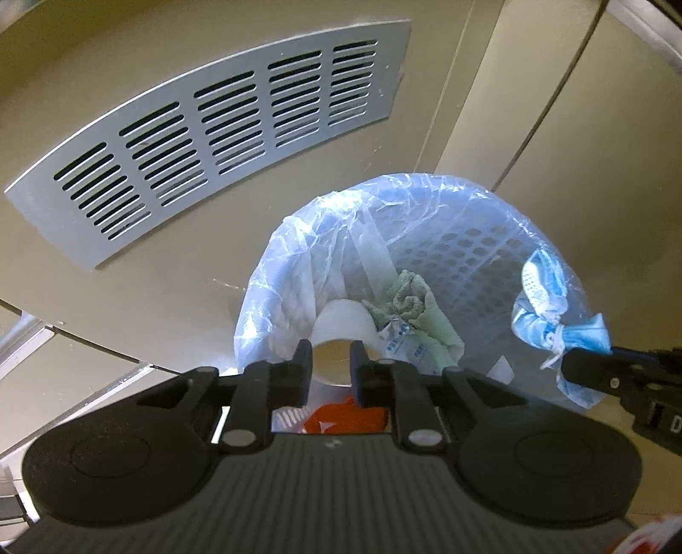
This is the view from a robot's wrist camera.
Estimate depth: point (x=459, y=396). I need it in mm.
77
What is the distance between point (x=478, y=292) and the green cloth seen at (x=408, y=302), measured point to point in mm?
68
Find the depth of point (x=169, y=282). I need it in mm.
217
Which lies at a shorter distance from the camera: point (x=434, y=160) or point (x=442, y=55)?
point (x=442, y=55)
